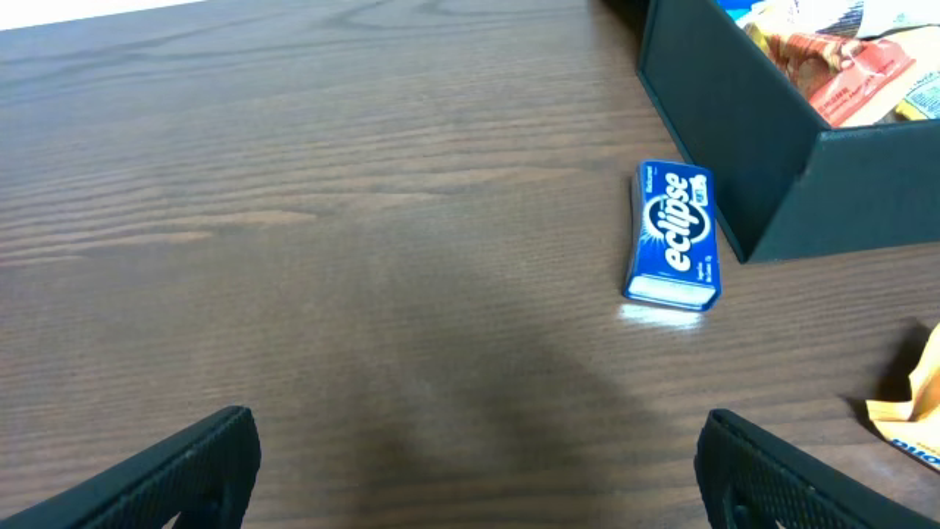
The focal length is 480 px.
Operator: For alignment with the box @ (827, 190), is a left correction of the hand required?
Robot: no
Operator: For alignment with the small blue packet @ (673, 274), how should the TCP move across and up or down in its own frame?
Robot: right by 8.9 cm, down by 2.4 cm
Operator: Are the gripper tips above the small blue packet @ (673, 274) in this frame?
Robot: no
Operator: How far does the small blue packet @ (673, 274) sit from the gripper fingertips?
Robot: 14.8 cm
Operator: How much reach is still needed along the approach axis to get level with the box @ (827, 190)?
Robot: 12.0 cm
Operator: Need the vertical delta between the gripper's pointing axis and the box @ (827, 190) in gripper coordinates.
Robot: up by 1.4 cm
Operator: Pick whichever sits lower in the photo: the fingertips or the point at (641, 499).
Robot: the point at (641, 499)
